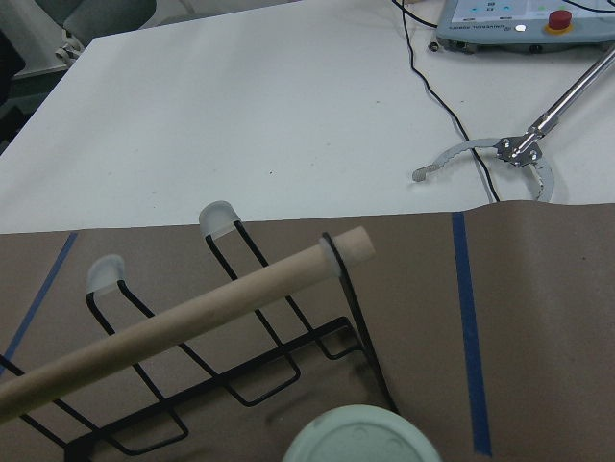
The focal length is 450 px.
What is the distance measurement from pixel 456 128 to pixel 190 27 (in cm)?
68.9

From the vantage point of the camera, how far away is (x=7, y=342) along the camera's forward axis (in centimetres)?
41.6

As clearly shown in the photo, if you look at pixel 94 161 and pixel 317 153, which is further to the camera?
pixel 94 161

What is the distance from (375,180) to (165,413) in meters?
0.373

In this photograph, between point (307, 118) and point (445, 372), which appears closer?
point (445, 372)

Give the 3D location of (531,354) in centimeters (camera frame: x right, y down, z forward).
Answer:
(15.2, 8.2, 30.3)

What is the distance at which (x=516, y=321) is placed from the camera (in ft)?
1.047

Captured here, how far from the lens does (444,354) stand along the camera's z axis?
31.7 centimetres

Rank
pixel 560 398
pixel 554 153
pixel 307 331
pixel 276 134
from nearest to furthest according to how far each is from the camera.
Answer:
pixel 560 398 → pixel 307 331 → pixel 554 153 → pixel 276 134

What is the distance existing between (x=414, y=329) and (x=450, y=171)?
0.289 m

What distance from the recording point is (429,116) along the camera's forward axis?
0.634 meters

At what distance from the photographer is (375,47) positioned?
30.64 inches

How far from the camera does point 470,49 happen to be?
699 mm

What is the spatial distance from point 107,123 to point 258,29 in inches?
14.21

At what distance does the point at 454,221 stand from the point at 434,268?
50 millimetres

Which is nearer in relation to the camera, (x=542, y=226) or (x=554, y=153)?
(x=542, y=226)

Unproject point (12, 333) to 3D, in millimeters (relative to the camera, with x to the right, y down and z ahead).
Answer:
(-280, 95, 422)

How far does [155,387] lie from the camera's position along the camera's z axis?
347 millimetres

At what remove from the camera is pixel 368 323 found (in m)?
0.344

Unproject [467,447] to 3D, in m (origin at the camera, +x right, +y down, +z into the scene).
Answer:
(0.099, 0.133, 0.278)

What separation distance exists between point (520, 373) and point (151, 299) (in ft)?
1.005

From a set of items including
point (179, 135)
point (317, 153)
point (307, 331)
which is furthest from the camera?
point (179, 135)

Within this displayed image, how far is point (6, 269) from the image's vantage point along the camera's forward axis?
481 millimetres
